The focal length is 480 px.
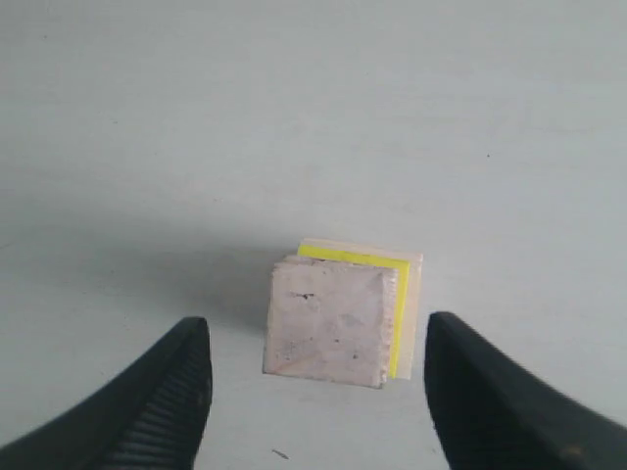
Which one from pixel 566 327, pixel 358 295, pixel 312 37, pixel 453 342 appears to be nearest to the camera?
pixel 453 342

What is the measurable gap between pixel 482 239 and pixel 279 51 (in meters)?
0.243

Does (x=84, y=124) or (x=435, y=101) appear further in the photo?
(x=84, y=124)

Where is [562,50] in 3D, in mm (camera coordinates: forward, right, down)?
(399, 206, -136)

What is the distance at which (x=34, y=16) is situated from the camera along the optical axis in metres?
0.497

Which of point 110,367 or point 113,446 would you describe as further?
point 110,367

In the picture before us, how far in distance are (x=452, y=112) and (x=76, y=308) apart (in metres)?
0.368

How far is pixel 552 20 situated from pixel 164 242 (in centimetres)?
38.0

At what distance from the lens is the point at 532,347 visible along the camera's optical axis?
364 millimetres

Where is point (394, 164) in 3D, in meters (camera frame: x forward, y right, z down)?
(0.405, 0.069, -0.044)

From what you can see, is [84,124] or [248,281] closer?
[248,281]

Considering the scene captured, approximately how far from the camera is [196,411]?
4.17 inches

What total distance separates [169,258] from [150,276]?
0.023 m

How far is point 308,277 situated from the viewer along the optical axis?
0.564 ft

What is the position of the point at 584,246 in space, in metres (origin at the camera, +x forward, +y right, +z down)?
(0.370, 0.207, 0.023)

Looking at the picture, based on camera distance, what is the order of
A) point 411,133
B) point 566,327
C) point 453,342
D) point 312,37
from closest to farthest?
point 453,342, point 566,327, point 411,133, point 312,37

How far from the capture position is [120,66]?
0.468 meters

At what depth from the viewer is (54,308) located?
436 mm

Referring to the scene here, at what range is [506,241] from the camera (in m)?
0.380

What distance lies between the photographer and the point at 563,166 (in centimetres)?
38.3

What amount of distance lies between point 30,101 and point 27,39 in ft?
0.224

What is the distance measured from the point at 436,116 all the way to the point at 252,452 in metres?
0.312

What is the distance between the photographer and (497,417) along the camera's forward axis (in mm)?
79
